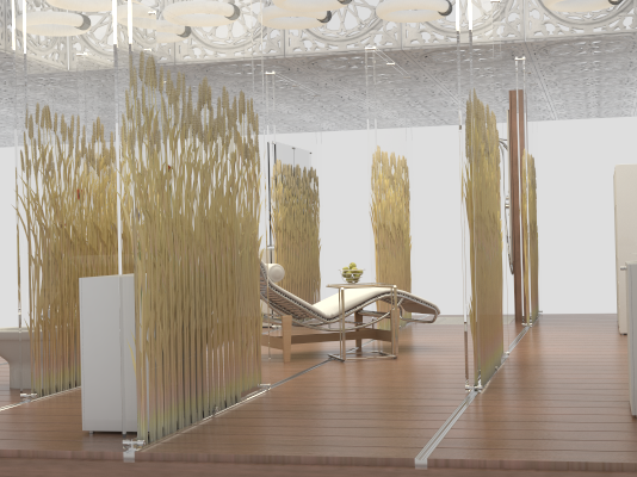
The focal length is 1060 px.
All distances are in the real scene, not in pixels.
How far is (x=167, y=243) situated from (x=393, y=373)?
8.15 ft

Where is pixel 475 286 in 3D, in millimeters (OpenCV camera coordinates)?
(887, 273, 5948)

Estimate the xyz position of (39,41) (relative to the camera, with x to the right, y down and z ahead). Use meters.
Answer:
(-1.63, -1.16, 6.26)

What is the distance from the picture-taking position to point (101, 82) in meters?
7.01

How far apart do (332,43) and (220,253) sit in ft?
19.0

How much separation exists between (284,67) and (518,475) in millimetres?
8149

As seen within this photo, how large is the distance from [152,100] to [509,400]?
2.46m

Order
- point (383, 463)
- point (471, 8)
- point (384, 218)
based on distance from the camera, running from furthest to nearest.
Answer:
point (384, 218) > point (471, 8) > point (383, 463)

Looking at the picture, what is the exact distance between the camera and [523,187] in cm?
1001

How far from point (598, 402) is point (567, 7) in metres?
5.46

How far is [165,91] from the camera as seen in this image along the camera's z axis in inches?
192

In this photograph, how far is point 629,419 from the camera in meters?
4.92

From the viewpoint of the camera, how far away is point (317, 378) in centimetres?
674

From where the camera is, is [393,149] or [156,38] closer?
[156,38]

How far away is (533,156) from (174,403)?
7029 millimetres

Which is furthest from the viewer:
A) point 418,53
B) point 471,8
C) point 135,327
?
point 418,53

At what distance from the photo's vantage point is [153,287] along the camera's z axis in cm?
469

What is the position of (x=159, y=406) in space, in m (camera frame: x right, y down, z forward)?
(-0.70, 0.74, 4.72)

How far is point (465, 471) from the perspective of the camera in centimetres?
409

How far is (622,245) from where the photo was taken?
29.6 ft

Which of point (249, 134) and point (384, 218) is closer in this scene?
point (249, 134)

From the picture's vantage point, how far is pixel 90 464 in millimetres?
4505

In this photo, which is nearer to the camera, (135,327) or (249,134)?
(135,327)
